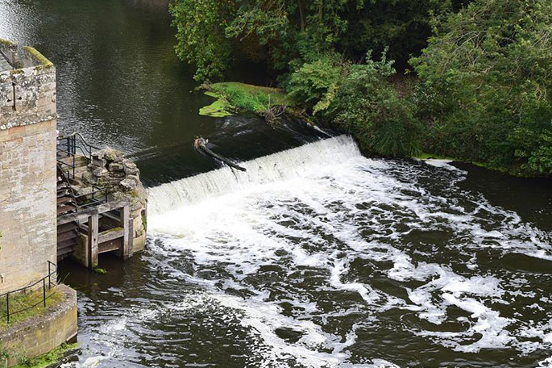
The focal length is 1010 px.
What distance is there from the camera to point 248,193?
4041 centimetres

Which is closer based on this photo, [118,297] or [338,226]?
[118,297]

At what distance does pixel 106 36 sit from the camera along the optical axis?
59.4m

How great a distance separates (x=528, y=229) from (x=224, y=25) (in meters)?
20.4

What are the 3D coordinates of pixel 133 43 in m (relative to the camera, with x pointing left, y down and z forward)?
(8.35, -8.19, 58.49)

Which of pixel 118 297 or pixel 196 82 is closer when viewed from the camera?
pixel 118 297

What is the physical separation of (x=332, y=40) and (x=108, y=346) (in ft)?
81.7

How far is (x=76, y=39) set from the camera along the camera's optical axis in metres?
58.0

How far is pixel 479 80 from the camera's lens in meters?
44.9

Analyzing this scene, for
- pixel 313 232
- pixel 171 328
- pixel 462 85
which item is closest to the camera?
pixel 171 328

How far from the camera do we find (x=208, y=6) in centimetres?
4996

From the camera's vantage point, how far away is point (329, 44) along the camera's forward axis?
50044mm

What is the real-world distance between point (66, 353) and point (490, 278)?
48.6 ft

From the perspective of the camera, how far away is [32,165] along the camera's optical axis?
2746 centimetres

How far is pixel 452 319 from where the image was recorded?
31.7m

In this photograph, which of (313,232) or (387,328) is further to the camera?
(313,232)

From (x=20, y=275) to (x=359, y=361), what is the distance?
9911mm

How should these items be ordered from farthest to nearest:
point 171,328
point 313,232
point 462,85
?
point 462,85
point 313,232
point 171,328

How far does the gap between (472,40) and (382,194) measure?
7.61 metres

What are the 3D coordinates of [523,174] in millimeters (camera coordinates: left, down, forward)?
(-10659, -405, 43914)

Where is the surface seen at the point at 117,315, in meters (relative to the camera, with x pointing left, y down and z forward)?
(4.81, 3.99, 30.38)

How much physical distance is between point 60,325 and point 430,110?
2442 cm

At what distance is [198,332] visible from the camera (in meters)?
29.7
